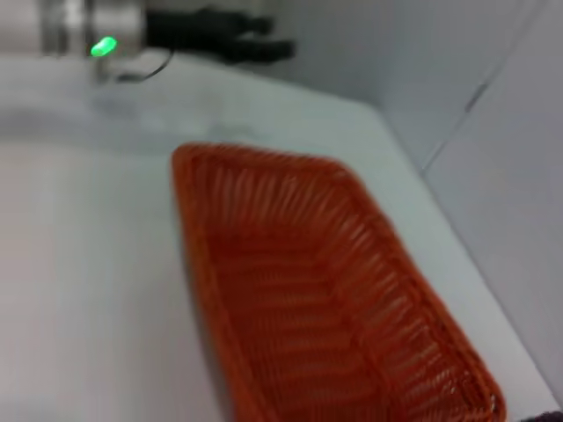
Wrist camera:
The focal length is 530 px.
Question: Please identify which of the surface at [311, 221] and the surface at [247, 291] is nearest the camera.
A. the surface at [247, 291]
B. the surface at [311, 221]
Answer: A.

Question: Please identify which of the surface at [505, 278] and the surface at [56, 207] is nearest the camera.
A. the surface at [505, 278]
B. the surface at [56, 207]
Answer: B.

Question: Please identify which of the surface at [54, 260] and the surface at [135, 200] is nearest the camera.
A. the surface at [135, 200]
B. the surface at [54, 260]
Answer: B.

